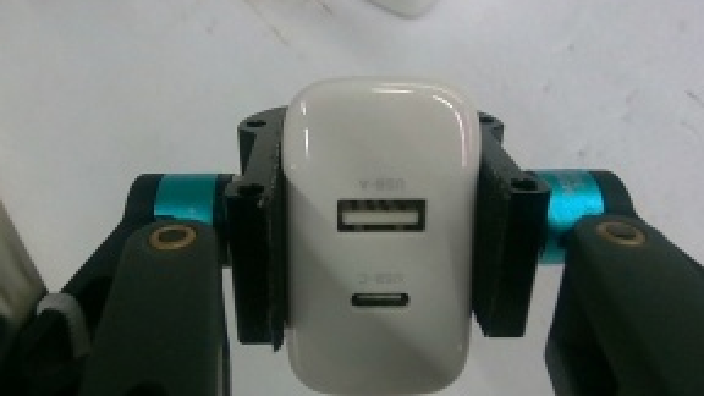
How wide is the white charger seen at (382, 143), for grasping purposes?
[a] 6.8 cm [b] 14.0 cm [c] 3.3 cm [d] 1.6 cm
[c] 3.3 cm
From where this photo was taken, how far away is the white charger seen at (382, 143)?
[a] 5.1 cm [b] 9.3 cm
[b] 9.3 cm
